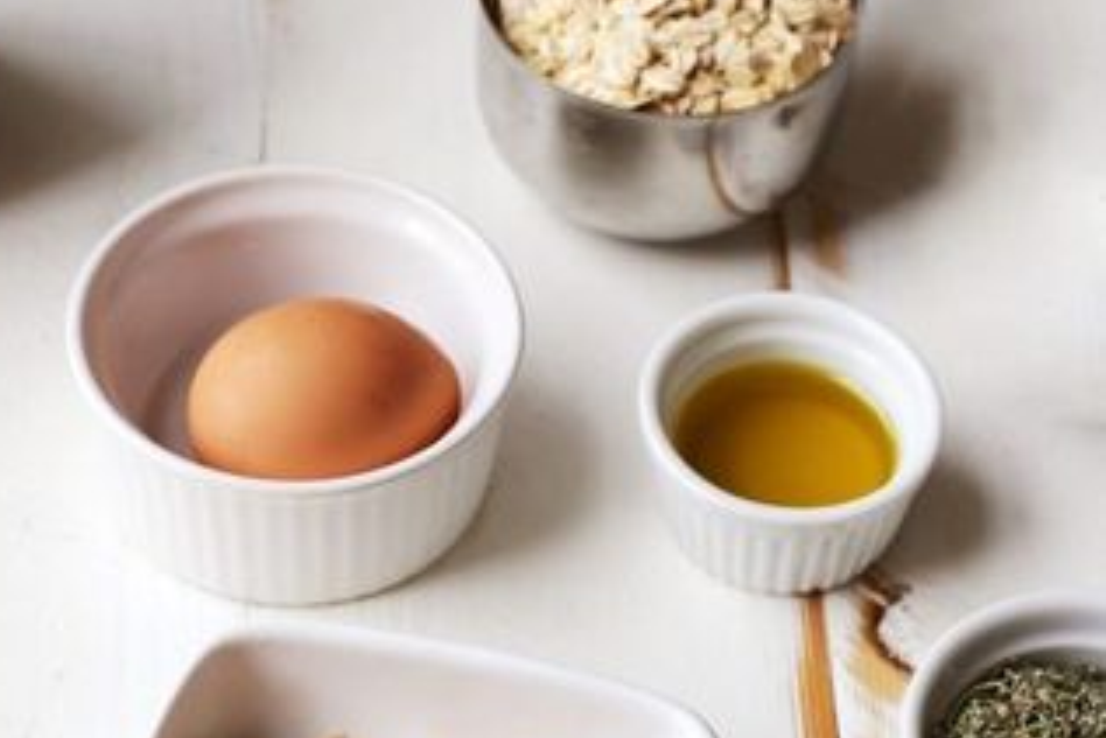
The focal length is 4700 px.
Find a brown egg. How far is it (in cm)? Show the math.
Location: (320, 393)
Endpoints: (190, 403), (456, 375)
Size in the image = √((456 - 190)² + (403 - 375)²) = 267 px
Physical size ≈ 5.6 cm
Depth = focal length · physical size / size in the image = 4700 · 5.6 / 267 = 98.6 cm
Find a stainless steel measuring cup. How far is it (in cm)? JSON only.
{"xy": [652, 141], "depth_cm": 103.1}
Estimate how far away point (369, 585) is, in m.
0.994
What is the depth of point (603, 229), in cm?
106.0
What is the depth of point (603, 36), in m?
1.041
